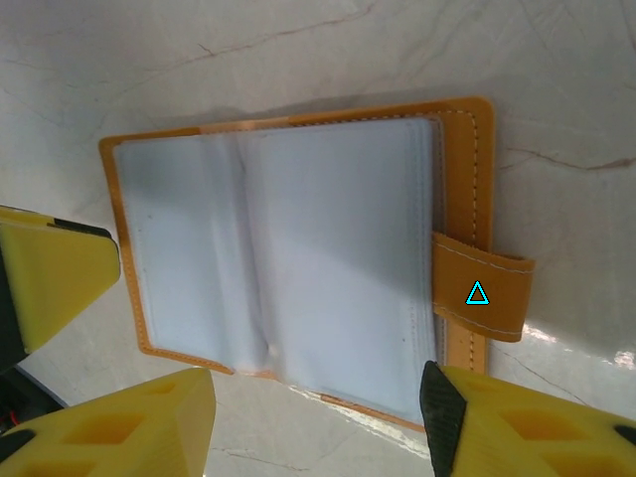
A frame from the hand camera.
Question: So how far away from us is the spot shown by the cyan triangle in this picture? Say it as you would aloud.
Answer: ten centimetres

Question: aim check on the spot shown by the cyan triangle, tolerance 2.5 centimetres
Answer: no

